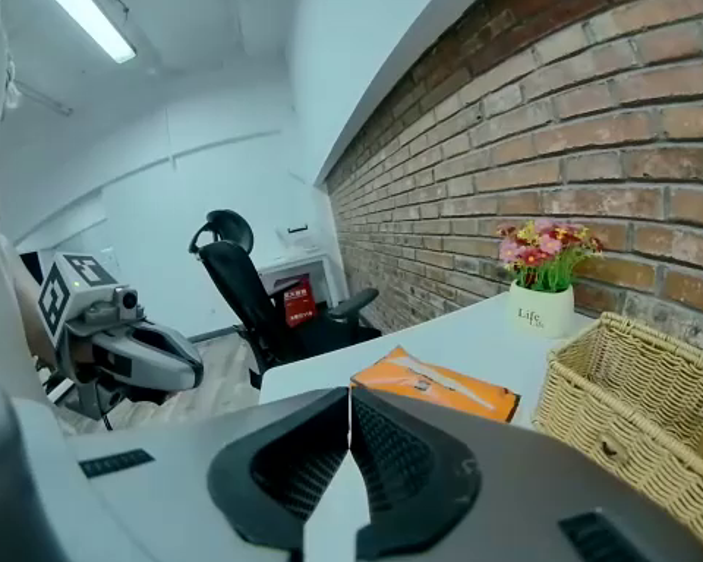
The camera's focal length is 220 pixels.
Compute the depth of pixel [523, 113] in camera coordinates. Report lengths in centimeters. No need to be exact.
33
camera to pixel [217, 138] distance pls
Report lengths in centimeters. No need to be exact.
196
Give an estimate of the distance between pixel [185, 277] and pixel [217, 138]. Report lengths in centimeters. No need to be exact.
158
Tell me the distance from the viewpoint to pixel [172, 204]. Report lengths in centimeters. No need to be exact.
199
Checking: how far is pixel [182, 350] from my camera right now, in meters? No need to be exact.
0.17
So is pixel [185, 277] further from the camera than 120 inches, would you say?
No.
